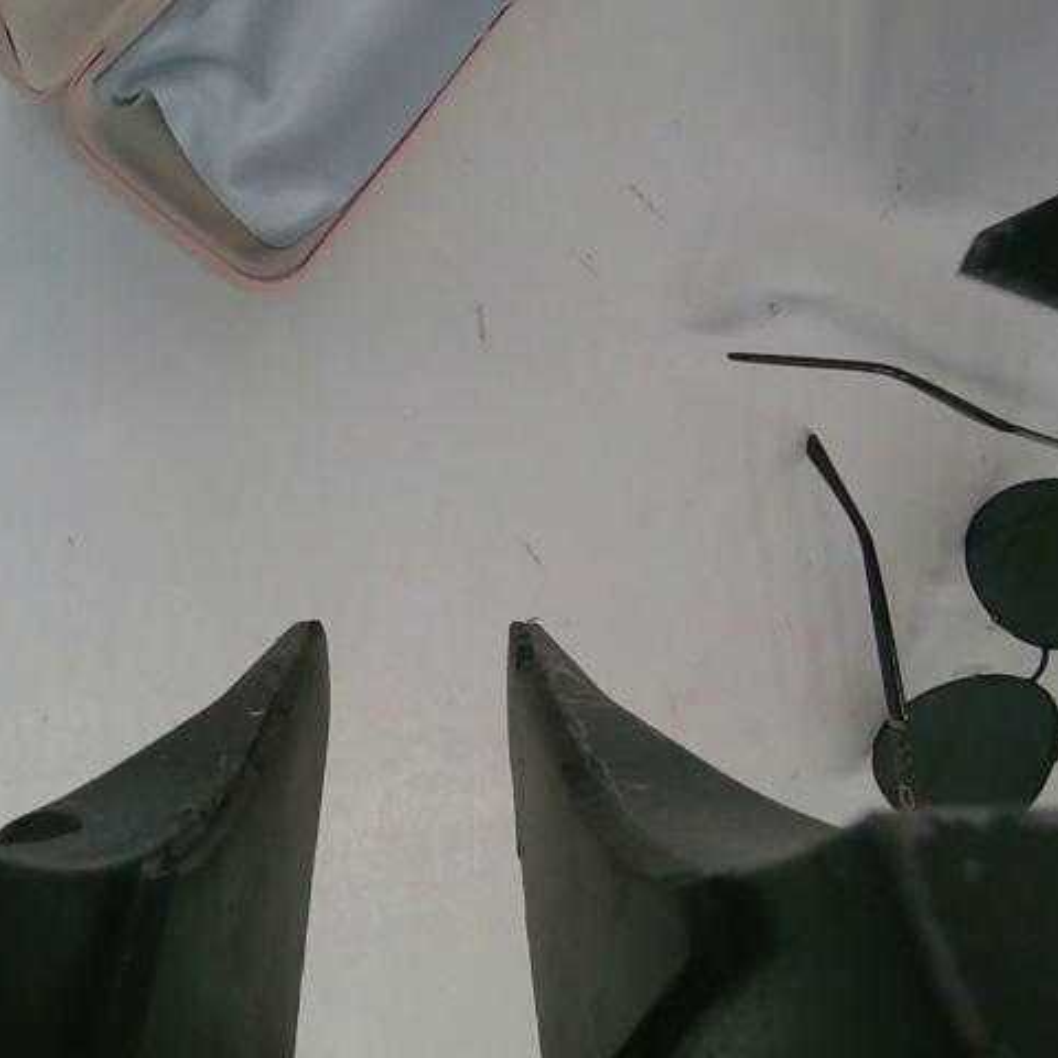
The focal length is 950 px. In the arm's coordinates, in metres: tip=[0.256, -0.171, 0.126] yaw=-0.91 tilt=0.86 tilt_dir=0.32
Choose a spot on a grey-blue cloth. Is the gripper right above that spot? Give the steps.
Grey-blue cloth: at (294, 87)
Where the gripper would land: (263, 565)
Offset right in the image ≈ 0.009 m
Offset up in the image ≈ 0.124 m
Image right, in the arm's axes = (cos(yaw), sin(yaw)) = (cos(-0.91), sin(-0.91)) = (0.614, -0.790)
Image up, in the arm's axes = (-sin(yaw), cos(yaw)) = (0.790, 0.614)
Move = offset right × image right + offset up × image up = 0.009 × (0.614, -0.790) + 0.124 × (0.790, 0.614) = (0.103, 0.069) m
Target = tip + move = (0.256, -0.171) + (0.103, 0.069) = (0.359, -0.102) m
Distance to move = √(0.103² + 0.069²) = 0.124 m
Lined up (within 0.02 m)? 0.124 ≥ 0.02, so no
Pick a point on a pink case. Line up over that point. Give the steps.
Pink case: at (47, 42)
Where the gripper would land: (263, 565)
Offset right in the image ≈ -0.050 m
Offset up in the image ≈ 0.120 m
Image right, in the arm's axes = (cos(yaw), sin(yaw)) = (cos(-0.91), sin(-0.91)) = (0.614, -0.790)
Image up, in the arm's axes = (-sin(yaw), cos(yaw)) = (0.790, 0.614)
Move = offset right × image right + offset up × image up = -0.050 × (0.614, -0.790) + 0.120 × (0.790, 0.614) = (0.064, 0.113) m
Target = tip + move = (0.256, -0.171) + (0.064, 0.113) = (0.320, -0.058) m
Distance to move = √(0.064² + 0.113²) = 0.130 m
Already lined up (within 0.02 m)? 0.130 ≥ 0.02, so no
